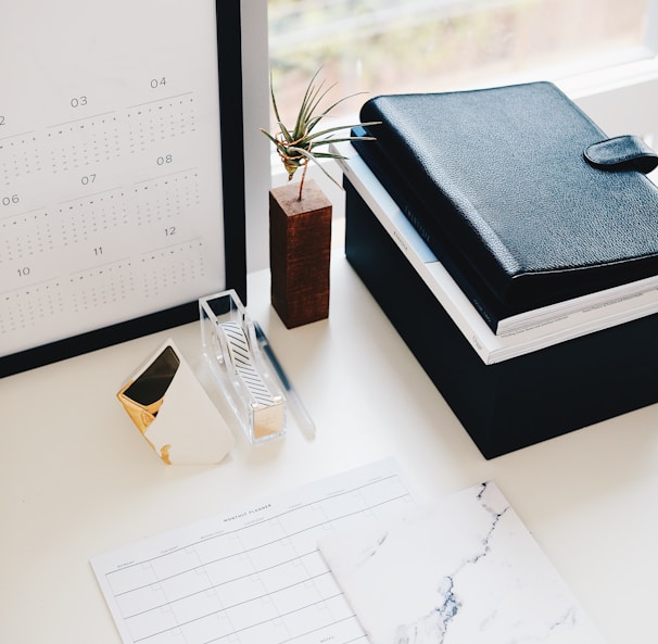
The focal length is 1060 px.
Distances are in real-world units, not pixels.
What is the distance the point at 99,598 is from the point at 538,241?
48 centimetres

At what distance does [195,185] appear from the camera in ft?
3.41

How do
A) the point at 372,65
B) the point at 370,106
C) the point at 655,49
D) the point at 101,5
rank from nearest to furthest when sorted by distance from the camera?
the point at 101,5, the point at 370,106, the point at 655,49, the point at 372,65

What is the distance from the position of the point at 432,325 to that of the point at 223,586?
12.8 inches

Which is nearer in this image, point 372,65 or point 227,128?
point 227,128

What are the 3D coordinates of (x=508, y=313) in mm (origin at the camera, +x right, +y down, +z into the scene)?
(154, -7, 911)

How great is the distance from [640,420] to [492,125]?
13.0 inches

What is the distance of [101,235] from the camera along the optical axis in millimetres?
1025

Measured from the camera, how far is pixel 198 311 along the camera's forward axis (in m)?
1.13

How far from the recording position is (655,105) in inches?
57.4

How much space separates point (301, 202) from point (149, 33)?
0.23m

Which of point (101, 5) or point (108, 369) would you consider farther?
point (108, 369)

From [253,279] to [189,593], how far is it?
1.38 feet

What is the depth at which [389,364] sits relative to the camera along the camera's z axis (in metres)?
1.09

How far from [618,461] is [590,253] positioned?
8.6 inches

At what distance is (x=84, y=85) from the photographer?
3.01 ft

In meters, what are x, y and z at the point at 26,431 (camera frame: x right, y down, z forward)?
(-0.29, 0.11, 1.02)

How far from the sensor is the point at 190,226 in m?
1.07

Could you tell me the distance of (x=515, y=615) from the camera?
0.87m

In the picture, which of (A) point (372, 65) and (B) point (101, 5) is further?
(A) point (372, 65)

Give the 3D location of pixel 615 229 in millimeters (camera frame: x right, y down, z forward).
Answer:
(257, -83, 954)

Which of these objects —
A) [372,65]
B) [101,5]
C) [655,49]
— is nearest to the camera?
[101,5]

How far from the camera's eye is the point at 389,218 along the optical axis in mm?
1046
